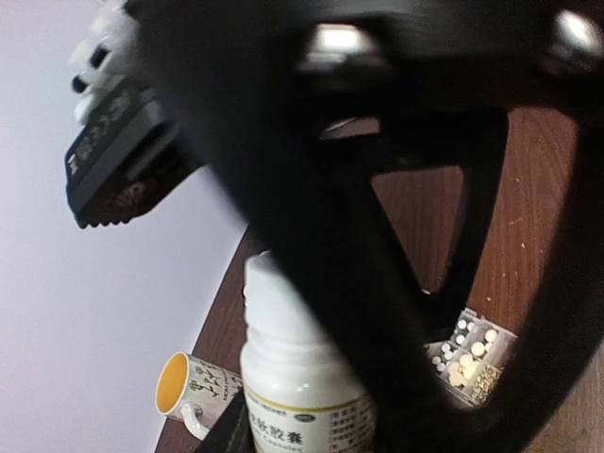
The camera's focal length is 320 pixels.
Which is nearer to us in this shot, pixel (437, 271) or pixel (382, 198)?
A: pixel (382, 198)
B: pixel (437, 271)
B
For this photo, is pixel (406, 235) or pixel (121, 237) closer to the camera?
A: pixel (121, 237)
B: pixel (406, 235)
B
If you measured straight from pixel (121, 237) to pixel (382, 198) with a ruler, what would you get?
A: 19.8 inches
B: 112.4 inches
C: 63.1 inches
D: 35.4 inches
A
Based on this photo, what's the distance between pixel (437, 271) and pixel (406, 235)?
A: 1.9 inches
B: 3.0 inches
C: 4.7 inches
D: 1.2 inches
B
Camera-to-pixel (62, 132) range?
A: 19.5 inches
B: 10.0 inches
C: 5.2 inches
A
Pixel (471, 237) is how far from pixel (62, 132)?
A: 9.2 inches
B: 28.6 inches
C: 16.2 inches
B
